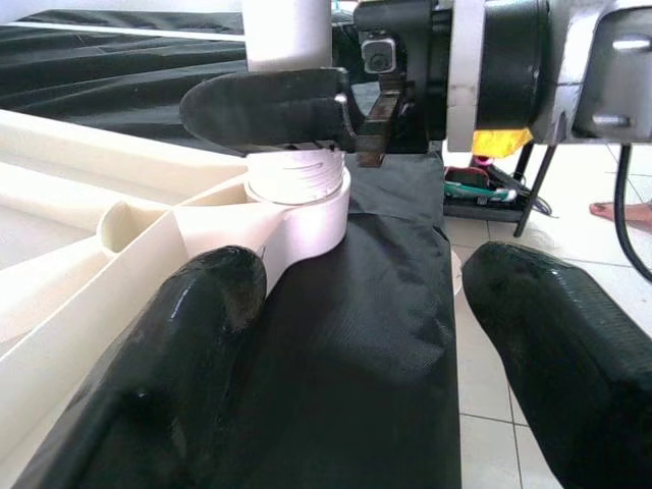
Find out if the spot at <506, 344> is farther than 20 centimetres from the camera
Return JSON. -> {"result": false}
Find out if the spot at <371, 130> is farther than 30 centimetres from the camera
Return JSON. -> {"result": false}
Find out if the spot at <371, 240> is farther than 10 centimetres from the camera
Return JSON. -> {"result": true}
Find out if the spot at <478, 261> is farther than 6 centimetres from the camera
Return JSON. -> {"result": true}
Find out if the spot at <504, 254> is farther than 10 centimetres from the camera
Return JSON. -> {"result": false}
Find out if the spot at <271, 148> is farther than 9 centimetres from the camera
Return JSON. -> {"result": true}
